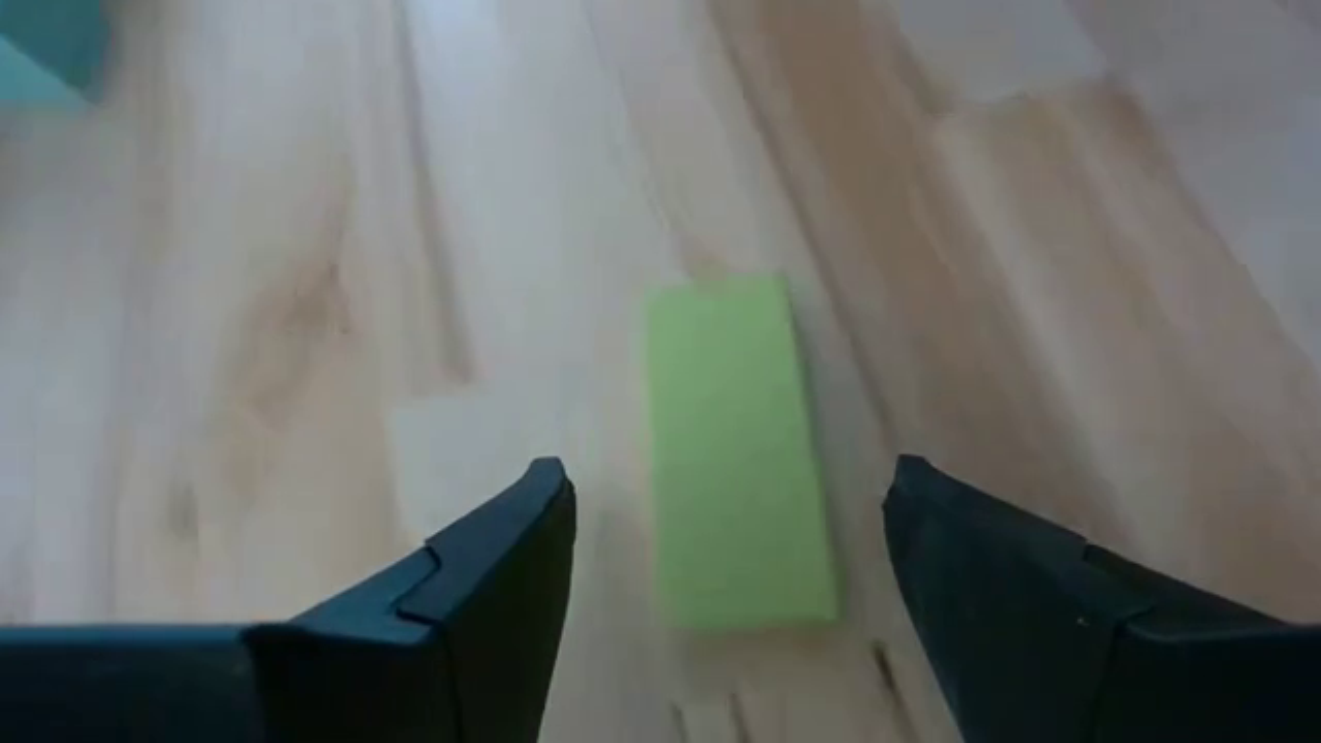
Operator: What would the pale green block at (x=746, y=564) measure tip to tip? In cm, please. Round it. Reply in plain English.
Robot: I'd guess 7 centimetres.
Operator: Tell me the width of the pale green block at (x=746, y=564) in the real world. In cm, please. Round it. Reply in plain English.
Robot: Around 3 centimetres, I'd say.
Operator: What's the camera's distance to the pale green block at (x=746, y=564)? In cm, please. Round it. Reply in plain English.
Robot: Somewhere near 12 centimetres.
